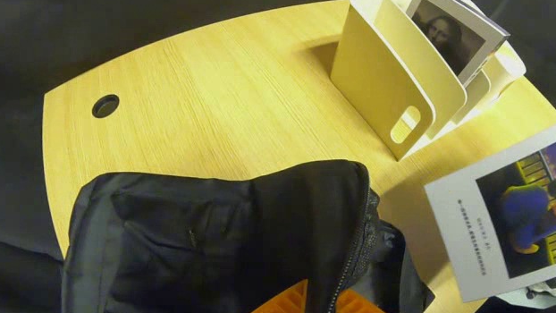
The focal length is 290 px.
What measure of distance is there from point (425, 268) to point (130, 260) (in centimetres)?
39.5

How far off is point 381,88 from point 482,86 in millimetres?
199

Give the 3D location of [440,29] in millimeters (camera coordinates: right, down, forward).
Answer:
(247, -237, 361)

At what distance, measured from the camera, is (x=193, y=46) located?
55.1 cm

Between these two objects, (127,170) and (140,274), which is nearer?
(140,274)

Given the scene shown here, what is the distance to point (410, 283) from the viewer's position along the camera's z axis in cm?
28.7

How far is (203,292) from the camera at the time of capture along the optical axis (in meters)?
0.28

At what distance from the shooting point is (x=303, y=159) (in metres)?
0.43

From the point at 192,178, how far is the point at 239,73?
0.26m

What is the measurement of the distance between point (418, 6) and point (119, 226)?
1.839 feet

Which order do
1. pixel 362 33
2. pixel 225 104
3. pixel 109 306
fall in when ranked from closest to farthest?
1. pixel 109 306
2. pixel 362 33
3. pixel 225 104

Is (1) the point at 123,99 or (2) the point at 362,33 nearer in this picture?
(2) the point at 362,33

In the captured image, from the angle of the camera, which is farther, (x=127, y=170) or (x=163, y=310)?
(x=127, y=170)

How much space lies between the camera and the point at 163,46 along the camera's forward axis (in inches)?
21.71

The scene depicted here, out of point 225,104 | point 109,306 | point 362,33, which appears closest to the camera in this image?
point 109,306

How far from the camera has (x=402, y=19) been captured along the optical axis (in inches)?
15.02

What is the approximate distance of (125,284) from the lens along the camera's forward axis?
0.869ft

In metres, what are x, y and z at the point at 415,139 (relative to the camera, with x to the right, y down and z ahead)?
(0.197, -0.030, 0.380)

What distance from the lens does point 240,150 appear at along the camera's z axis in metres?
0.43

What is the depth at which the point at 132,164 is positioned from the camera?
0.41 meters

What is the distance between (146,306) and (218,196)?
180mm

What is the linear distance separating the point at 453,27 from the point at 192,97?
17.63 inches

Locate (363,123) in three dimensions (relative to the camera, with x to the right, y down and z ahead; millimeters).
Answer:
(145, -65, 471)
